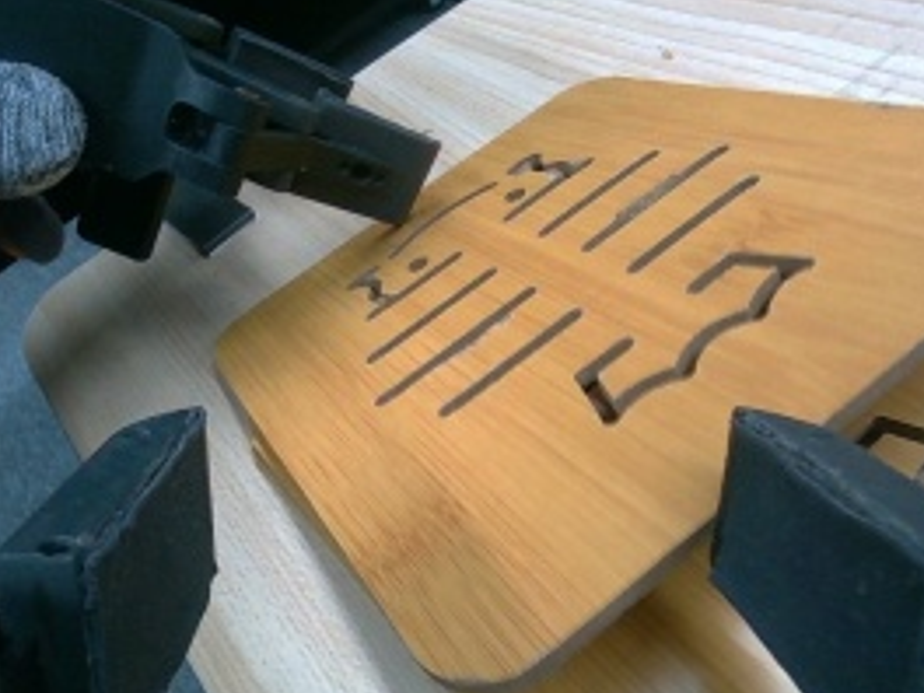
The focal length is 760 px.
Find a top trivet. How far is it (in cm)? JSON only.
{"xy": [638, 337], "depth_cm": 14.5}
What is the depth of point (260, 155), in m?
0.159
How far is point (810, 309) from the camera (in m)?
0.133
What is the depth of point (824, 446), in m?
0.083
